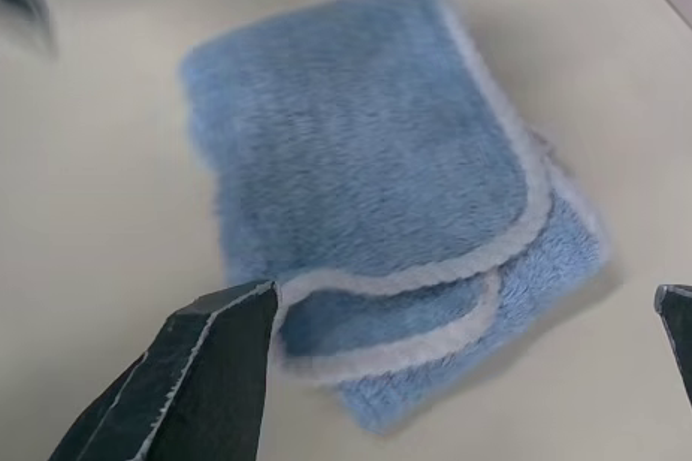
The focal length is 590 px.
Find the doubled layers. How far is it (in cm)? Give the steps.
Location: (401, 198)
Edges: (250, 25), (486, 359)
Size in the image = √((486 - 250)² + (359 - 25)²) = 409 px
Real size ≈ 17.6 cm
Distance from the camera = focal length × real size / size in the image = 590 × 17.6 / 409 = 25.4 cm
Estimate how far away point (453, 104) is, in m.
0.26
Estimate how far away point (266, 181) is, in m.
0.23
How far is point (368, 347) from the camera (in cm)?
21.6
